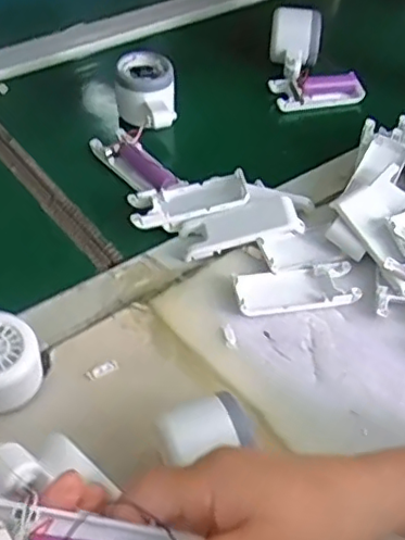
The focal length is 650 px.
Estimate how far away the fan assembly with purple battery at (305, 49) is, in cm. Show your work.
Edge pixels: (308, 8), (308, 110)
True span: about 11.6 cm
Apparent span = 110 - 8 = 102 px
Depth = focal length * true span / apparent span = 650 * 11.6 / 102 = 73.9 cm
